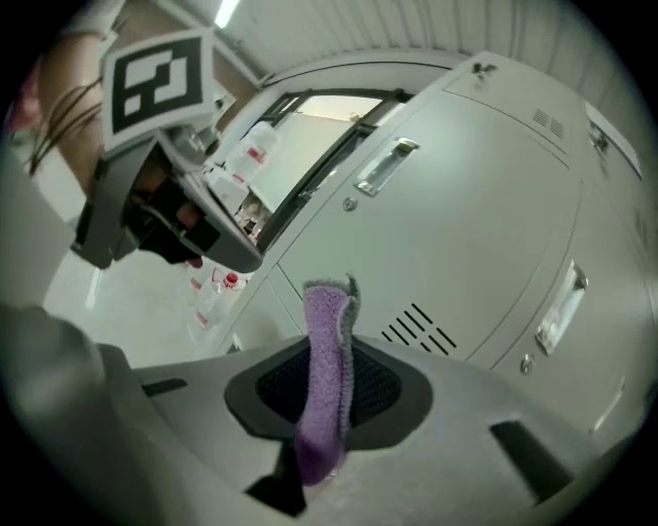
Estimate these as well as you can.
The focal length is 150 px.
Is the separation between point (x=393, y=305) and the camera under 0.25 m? yes
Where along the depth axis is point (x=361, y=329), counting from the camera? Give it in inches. about 6.5 in
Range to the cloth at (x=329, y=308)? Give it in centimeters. about 9.5 cm
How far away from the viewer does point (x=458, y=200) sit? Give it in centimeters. about 14.0 cm
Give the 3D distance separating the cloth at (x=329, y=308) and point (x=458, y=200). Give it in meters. about 0.180 m
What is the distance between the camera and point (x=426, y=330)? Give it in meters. about 0.134 m
